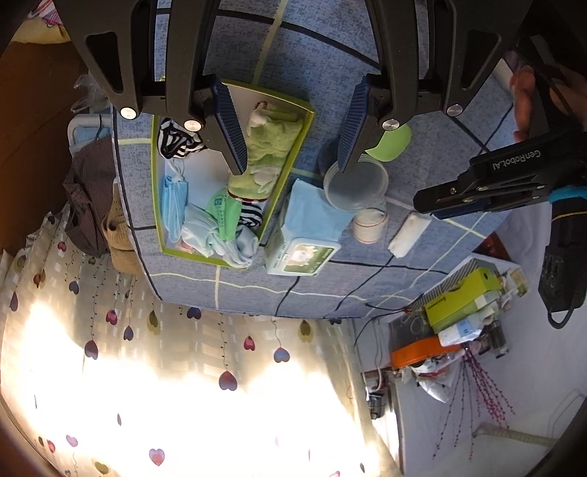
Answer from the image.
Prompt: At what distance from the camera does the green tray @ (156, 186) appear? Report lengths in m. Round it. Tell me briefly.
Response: Roughly 0.24 metres.

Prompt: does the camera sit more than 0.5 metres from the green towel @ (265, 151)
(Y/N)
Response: N

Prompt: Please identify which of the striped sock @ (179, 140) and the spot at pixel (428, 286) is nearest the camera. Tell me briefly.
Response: The striped sock @ (179, 140), by the look of it.

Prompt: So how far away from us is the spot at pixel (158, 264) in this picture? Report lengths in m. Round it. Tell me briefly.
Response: The spot at pixel (158, 264) sits about 0.39 metres away.

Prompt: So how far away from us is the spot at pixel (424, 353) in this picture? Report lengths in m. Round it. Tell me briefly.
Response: It's roughly 0.60 metres from the lens.

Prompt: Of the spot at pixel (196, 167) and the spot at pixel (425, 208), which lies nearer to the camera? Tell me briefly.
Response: The spot at pixel (425, 208), it seems.

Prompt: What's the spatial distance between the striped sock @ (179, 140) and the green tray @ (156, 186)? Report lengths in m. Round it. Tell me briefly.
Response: I'd say 0.09 metres.

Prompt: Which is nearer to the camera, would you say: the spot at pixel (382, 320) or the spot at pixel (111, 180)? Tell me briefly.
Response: It's the spot at pixel (111, 180).

